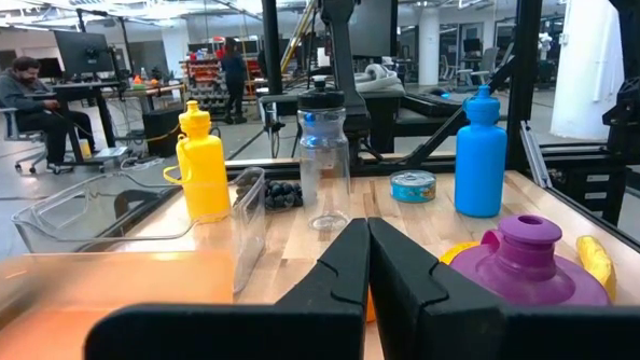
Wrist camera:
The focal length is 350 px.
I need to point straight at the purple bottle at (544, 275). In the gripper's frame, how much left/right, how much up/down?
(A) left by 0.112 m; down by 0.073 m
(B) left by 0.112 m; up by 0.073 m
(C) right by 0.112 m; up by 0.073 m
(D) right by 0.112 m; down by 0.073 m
(D)
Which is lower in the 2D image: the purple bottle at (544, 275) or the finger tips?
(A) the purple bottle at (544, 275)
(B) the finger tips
(A)
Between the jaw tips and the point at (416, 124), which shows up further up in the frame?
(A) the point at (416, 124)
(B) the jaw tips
(A)
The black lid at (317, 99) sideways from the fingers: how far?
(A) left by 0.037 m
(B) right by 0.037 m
(A)
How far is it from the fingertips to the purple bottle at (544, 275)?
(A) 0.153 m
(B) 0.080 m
(A)
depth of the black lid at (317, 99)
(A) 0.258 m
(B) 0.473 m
(B)
